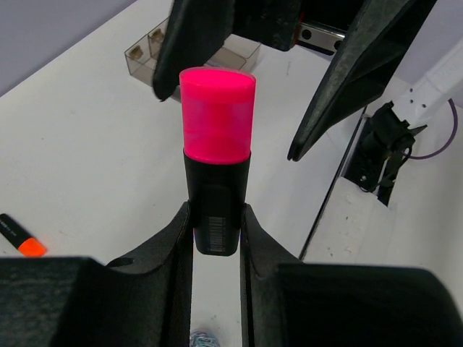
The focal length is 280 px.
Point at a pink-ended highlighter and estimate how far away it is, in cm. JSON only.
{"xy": [218, 95], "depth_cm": 8.9}
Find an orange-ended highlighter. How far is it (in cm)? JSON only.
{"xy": [24, 242], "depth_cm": 46.0}
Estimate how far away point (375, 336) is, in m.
0.029
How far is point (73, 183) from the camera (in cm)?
53.0
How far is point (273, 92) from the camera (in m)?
0.705
